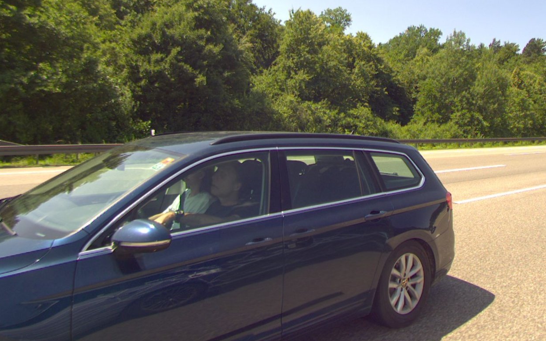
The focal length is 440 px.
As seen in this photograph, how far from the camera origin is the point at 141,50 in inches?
979

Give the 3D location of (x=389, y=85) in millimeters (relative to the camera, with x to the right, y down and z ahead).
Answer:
(15307, -10689, 55673)

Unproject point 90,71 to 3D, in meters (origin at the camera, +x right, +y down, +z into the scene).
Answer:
(-9.06, -4.76, 22.24)

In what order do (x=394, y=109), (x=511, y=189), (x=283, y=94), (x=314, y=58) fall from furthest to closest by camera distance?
(x=394, y=109) → (x=314, y=58) → (x=283, y=94) → (x=511, y=189)

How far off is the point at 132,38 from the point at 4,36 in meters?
7.41

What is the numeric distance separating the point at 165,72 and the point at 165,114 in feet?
7.50

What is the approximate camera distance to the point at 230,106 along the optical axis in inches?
1061

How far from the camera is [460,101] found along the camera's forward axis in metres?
46.9

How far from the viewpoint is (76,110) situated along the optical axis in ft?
72.0

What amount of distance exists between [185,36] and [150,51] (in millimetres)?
2144

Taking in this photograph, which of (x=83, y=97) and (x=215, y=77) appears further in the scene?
(x=215, y=77)

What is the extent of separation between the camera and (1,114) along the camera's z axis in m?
20.3

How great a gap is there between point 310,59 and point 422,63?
3063cm

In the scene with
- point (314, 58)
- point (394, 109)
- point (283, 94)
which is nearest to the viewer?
point (283, 94)

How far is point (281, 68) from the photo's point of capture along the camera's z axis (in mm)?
34031

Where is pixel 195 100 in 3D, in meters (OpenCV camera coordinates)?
(-4.53, -3.96, 25.85)

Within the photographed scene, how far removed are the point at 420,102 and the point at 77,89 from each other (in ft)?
122

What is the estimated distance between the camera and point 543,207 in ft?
26.2

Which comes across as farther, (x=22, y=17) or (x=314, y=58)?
(x=314, y=58)

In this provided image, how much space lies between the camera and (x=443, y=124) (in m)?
43.7

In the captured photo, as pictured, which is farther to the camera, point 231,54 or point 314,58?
point 314,58

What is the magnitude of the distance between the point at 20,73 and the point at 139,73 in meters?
5.42

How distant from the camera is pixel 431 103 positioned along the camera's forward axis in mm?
46951
